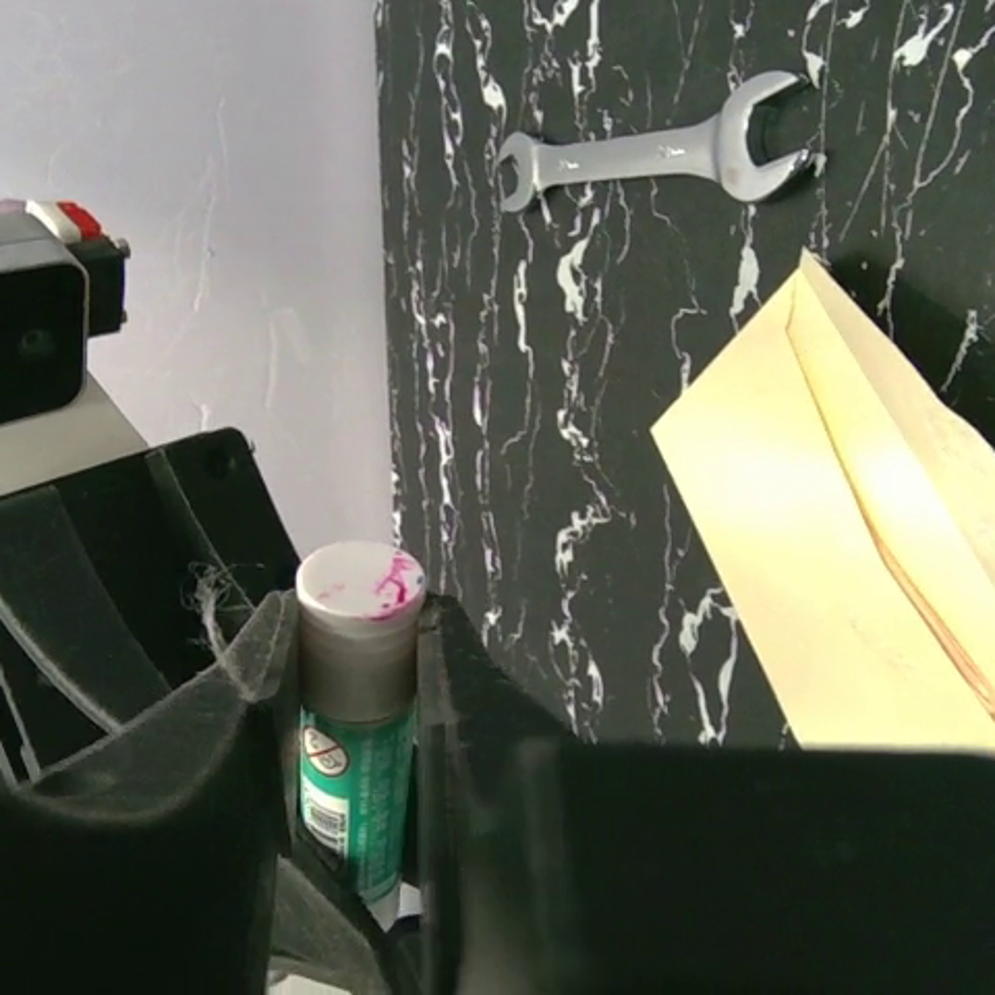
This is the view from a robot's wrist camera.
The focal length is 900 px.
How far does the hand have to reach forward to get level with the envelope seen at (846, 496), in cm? Roughly 13.1 cm.
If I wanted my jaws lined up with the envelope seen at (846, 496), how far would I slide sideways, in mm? It's 170 mm to the right.
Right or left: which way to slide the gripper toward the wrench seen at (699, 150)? Right, as far as I can tell.
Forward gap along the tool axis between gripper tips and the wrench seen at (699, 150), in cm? 27.2 cm or so.
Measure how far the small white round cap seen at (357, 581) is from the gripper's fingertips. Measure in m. I estimate 0.016 m.
